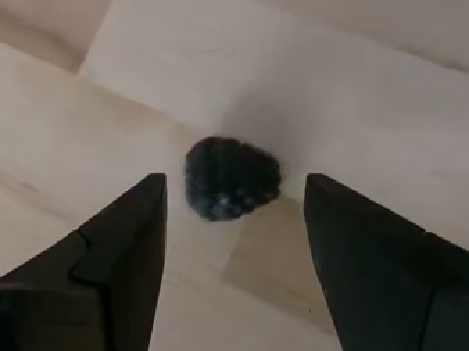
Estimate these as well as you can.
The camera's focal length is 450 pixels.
(1) Give me the width of the dark berry, please. I need it in m. Answer in JSON.
Solution: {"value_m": 0.026}
